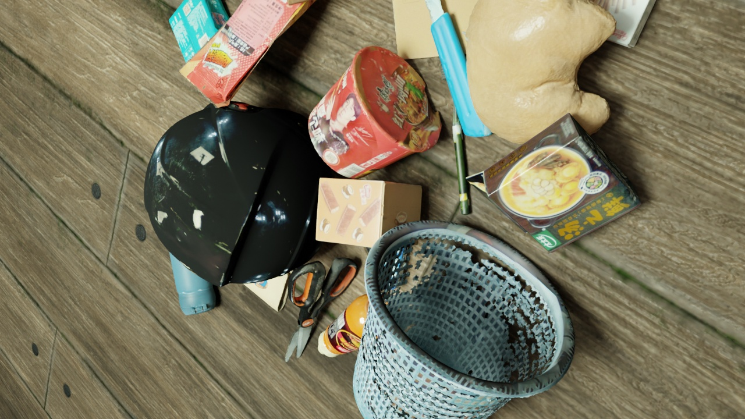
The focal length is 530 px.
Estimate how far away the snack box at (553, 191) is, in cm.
54.2
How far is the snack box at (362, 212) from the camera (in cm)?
65.4
